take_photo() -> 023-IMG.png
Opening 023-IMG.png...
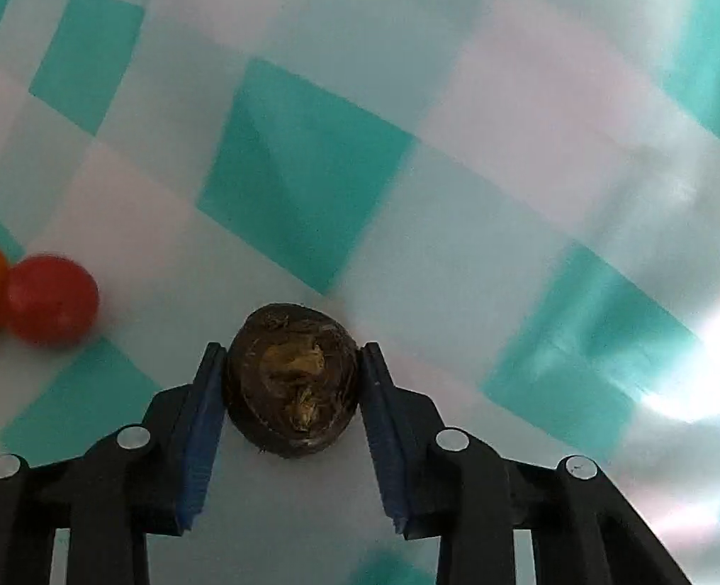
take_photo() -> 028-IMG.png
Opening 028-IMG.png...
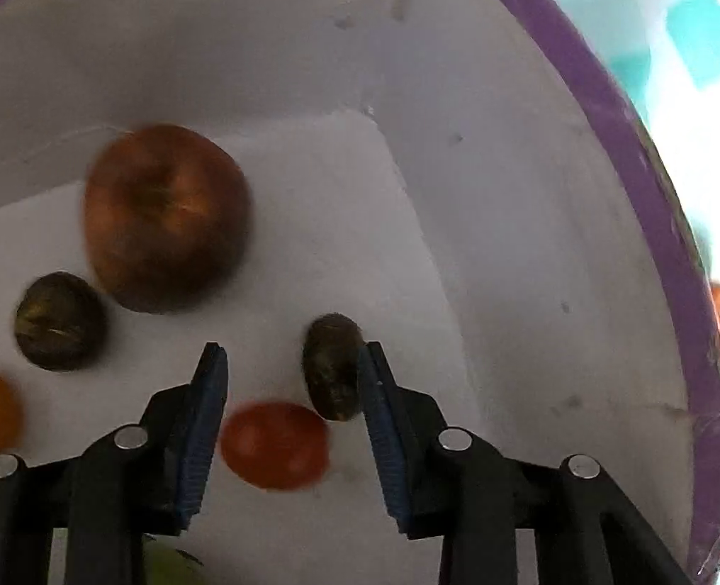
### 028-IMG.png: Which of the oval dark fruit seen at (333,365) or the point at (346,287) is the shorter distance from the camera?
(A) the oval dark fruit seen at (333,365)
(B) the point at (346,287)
A

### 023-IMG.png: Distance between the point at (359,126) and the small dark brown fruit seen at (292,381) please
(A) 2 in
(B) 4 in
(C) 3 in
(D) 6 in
C

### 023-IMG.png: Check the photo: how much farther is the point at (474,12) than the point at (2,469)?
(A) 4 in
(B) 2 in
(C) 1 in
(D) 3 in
B

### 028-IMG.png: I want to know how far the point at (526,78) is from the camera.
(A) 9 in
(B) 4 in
B

